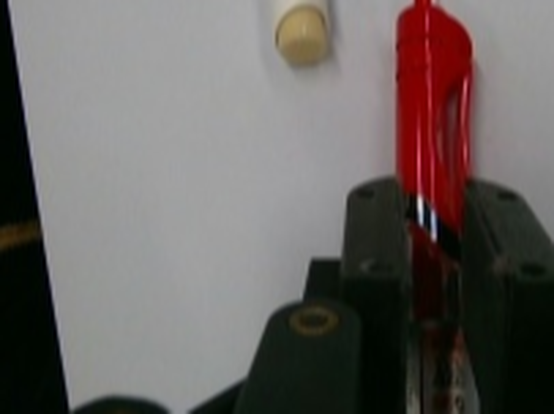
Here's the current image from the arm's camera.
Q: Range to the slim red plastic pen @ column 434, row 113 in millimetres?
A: That's 93 mm.
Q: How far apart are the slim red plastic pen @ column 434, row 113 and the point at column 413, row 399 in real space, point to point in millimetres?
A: approx 44 mm
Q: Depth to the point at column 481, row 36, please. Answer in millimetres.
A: About 128 mm from the camera.
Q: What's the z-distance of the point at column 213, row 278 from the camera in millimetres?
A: Looks like 120 mm.
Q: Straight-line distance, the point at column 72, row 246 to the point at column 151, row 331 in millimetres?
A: It's about 26 mm.
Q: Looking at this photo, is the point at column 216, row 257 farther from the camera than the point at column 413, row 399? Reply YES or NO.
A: YES.
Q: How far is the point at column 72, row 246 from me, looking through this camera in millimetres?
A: Estimated at 129 mm.
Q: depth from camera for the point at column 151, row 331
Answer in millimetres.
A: The point at column 151, row 331 sits about 119 mm away.
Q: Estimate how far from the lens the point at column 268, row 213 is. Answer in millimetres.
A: Estimated at 123 mm.
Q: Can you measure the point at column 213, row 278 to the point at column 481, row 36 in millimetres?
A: Best guess: 79 mm.
